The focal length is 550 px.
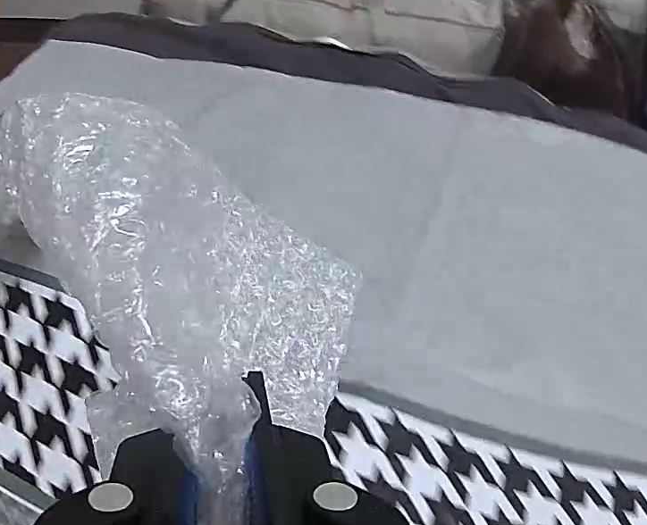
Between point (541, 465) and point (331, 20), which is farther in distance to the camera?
point (331, 20)

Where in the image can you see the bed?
(539, 215)

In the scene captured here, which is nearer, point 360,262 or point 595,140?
point 360,262

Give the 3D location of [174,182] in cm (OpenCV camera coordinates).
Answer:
(-3.5, -1.9, 12.6)

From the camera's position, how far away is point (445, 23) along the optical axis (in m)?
0.833

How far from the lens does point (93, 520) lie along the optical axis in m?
0.068

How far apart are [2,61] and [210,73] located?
4.713 ft

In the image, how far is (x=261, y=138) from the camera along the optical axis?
0.418 meters

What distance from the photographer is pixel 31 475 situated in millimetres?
240

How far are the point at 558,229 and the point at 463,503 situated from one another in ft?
0.680

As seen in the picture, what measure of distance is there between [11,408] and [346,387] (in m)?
0.187

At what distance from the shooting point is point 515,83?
0.451 m

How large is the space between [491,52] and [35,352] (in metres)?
0.829

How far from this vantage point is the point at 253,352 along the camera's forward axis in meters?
0.123

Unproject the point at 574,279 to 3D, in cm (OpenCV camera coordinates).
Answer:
(17.3, 1.2, 34.9)

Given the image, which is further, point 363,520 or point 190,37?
point 190,37

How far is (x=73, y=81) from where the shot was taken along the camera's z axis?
0.453 m

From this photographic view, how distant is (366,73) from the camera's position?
45.8 centimetres
